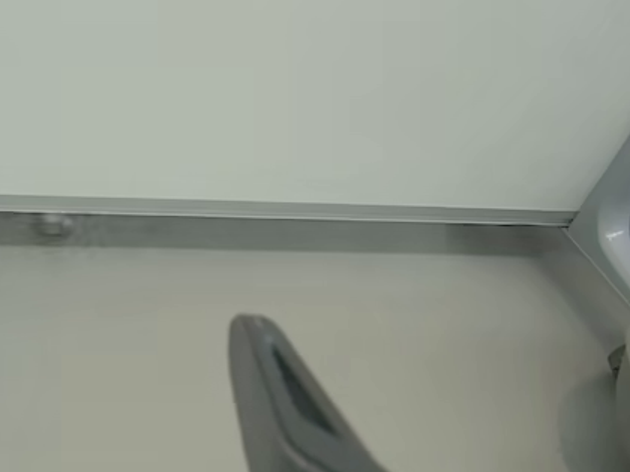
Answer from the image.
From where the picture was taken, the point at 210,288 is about 751 millimetres away.
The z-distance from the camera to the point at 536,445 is 729 millimetres.
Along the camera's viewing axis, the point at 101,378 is 618 millimetres out.
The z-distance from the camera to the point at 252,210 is 759 millimetres.
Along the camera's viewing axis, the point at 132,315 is 688 millimetres out.
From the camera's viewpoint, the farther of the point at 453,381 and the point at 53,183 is the point at 453,381.
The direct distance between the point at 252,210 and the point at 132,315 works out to 162 millimetres.
